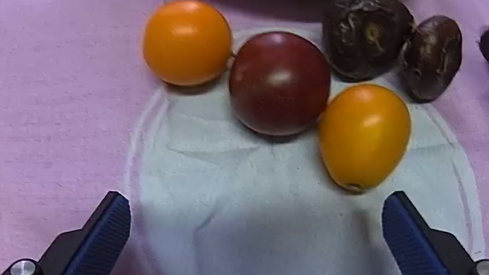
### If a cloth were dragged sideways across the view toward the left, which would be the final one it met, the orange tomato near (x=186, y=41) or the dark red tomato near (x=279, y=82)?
The orange tomato.

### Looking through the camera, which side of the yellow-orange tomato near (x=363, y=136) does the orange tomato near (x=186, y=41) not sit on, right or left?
Right.

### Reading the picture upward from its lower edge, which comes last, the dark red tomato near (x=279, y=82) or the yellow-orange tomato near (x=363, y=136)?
The dark red tomato.

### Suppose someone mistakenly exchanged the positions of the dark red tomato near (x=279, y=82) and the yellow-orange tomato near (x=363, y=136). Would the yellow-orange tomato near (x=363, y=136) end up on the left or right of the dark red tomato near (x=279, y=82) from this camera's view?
Left.

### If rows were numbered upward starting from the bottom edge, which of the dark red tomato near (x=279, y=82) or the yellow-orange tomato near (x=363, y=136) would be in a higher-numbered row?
The dark red tomato.

